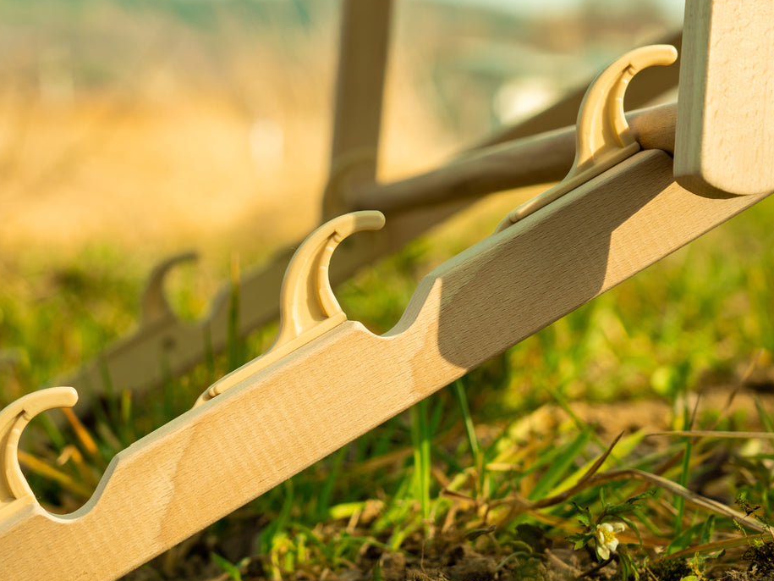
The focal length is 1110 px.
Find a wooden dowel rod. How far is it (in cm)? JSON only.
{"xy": [506, 167], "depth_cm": 47.5}
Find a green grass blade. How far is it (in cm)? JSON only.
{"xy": [422, 456], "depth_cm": 49.4}
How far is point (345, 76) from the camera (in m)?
0.69
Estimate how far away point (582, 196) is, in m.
0.40
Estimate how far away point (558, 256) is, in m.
0.41
